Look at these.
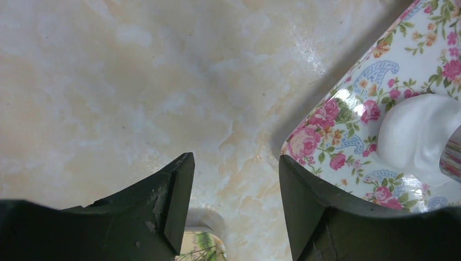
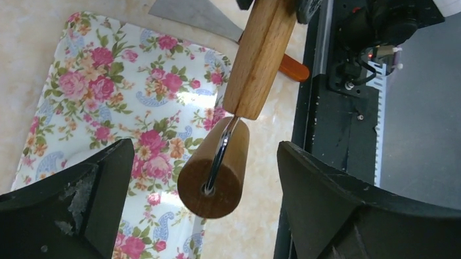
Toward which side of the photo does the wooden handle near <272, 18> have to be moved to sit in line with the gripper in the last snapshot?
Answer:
Left.
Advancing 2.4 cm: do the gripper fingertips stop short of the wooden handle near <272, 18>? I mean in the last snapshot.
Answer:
Yep.
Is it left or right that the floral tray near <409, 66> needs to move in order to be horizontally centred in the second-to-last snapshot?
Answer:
Left.
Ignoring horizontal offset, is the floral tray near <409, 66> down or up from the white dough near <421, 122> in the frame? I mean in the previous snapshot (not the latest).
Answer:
Up.
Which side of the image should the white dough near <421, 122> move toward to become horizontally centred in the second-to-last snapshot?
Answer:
Left.
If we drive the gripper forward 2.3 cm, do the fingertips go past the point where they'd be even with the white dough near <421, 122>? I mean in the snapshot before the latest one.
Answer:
Nope.
